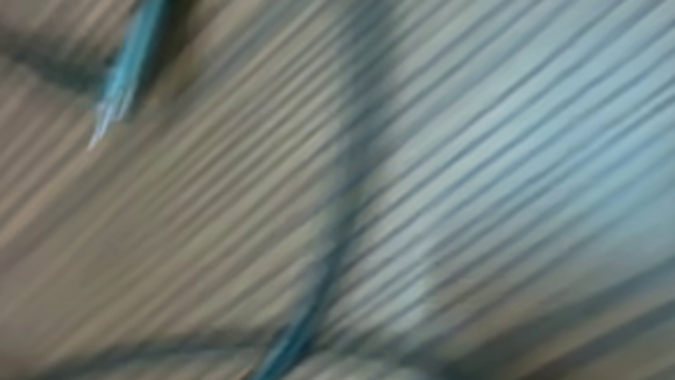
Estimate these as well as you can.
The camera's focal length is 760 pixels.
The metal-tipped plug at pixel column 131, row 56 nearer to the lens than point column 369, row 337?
no
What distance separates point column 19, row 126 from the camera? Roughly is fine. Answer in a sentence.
The distance between the lens and point column 19, row 126 is 0.20 m.
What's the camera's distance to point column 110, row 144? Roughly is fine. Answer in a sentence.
Seen from the camera, point column 110, row 144 lies at a depth of 0.19 m.
